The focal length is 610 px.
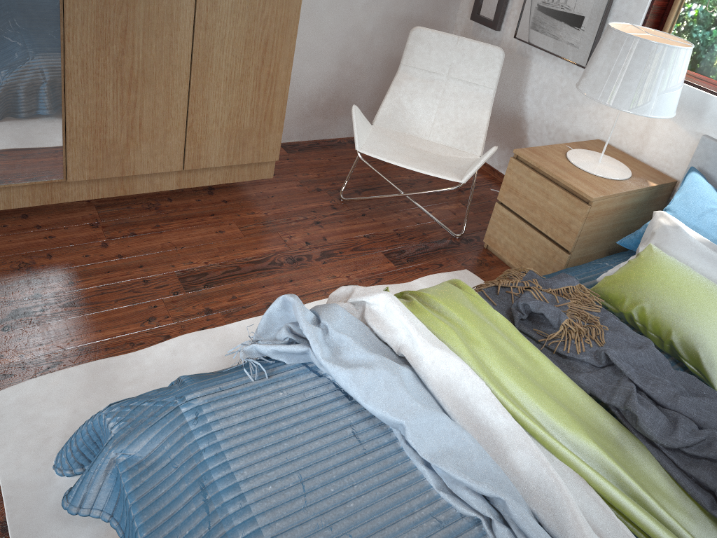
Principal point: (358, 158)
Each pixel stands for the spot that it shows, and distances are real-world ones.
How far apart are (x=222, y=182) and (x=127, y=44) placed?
769 mm

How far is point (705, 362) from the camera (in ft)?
5.88

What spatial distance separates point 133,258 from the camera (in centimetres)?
231

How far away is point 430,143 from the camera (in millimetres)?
3157

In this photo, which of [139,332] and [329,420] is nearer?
[329,420]

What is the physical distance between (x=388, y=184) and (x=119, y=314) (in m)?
1.60

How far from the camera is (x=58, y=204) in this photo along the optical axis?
2.54m

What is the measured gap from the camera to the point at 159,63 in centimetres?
226

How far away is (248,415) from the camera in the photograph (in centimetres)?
141

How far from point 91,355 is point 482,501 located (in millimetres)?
1229

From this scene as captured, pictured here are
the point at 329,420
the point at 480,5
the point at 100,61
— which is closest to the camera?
the point at 329,420

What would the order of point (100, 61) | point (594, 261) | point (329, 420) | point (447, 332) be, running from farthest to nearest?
point (594, 261) → point (100, 61) → point (447, 332) → point (329, 420)

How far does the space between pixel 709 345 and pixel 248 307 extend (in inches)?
58.3

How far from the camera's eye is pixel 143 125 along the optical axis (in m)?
2.34

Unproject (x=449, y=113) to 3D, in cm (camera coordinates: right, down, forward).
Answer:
(47, -23, 318)

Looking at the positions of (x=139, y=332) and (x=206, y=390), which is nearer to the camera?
(x=206, y=390)

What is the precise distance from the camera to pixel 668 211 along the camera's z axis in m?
2.43

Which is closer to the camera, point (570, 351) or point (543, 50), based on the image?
point (570, 351)

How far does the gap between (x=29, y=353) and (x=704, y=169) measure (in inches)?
103

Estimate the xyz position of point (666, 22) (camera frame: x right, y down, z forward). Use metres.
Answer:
(1.41, -0.62, 2.80)

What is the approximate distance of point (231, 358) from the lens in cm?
191

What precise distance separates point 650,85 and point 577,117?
783mm

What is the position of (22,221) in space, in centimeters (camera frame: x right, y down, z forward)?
(-131, 25, 239)
